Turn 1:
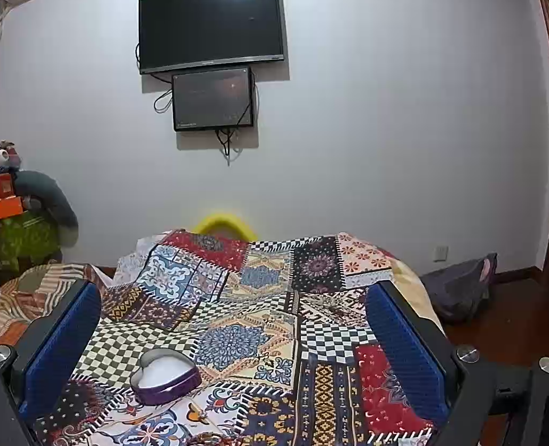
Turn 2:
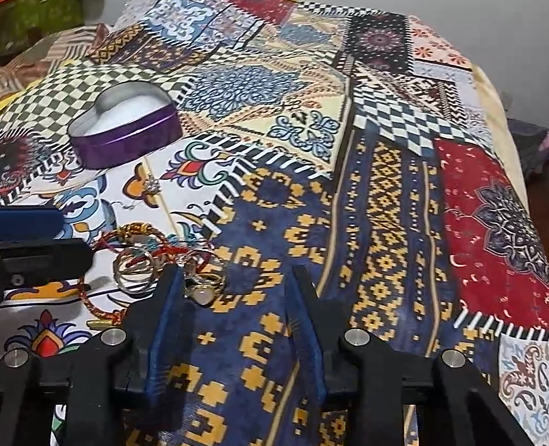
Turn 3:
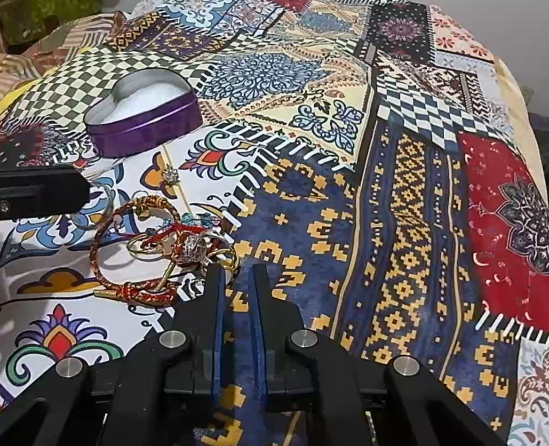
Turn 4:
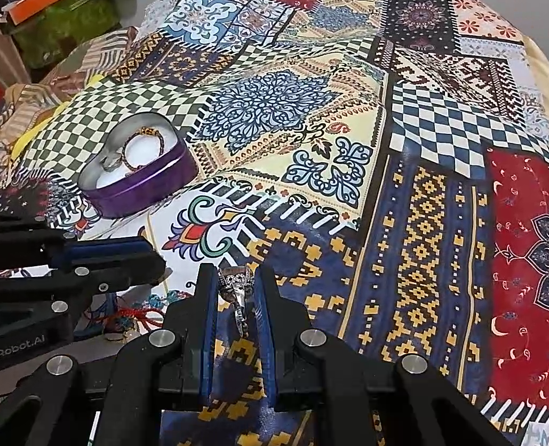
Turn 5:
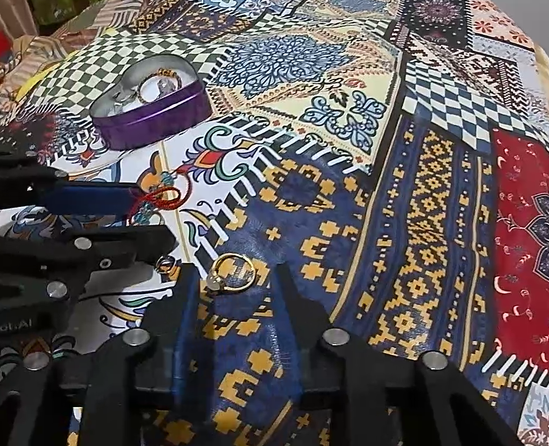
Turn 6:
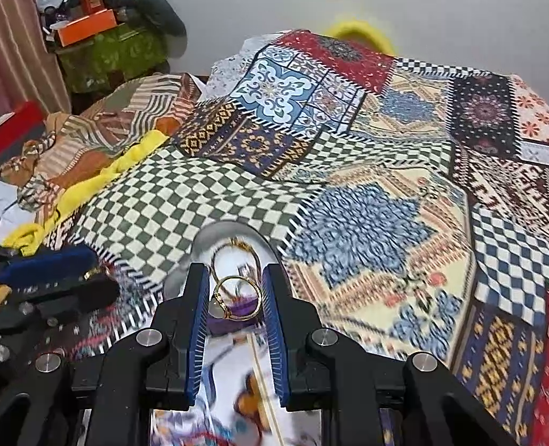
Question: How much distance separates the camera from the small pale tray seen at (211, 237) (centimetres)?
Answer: Roughly 30 cm from the viewpoint.

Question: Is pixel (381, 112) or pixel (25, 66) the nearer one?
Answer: Pixel (381, 112), by the look of it.

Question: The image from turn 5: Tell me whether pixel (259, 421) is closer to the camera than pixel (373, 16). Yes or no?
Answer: Yes.

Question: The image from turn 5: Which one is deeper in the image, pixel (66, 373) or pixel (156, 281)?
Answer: Pixel (156, 281), by depth.

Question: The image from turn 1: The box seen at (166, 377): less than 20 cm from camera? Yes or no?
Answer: No.

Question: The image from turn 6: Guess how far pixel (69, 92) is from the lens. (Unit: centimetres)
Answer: Roughly 149 cm from the viewpoint.

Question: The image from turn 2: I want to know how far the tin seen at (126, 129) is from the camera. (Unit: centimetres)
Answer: About 24 cm.

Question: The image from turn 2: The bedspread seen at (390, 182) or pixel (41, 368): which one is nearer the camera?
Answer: Pixel (41, 368) is closest.

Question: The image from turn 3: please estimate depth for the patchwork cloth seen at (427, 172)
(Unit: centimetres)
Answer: It's roughly 24 cm from the lens.

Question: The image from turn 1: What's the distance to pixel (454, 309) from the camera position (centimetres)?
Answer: Close to 141 cm.

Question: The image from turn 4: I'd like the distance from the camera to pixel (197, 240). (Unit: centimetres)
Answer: 19 cm or so.

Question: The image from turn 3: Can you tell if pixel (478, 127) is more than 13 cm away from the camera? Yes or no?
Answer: Yes.

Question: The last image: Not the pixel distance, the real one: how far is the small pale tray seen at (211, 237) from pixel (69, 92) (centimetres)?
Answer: ~177 cm

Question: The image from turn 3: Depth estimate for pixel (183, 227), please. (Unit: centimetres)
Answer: 17 cm from the camera.

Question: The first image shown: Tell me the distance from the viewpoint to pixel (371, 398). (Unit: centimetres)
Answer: About 39 cm from the camera.

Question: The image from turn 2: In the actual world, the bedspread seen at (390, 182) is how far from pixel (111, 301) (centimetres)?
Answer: I get 21 cm.

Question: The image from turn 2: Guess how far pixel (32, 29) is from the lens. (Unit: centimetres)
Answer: Close to 87 cm.

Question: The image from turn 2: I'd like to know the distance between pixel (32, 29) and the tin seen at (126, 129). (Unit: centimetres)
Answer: roughly 125 cm

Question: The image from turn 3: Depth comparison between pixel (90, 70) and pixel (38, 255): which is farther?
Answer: My answer is pixel (90, 70).

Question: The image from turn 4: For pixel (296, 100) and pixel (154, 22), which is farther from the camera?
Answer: That would be pixel (154, 22).

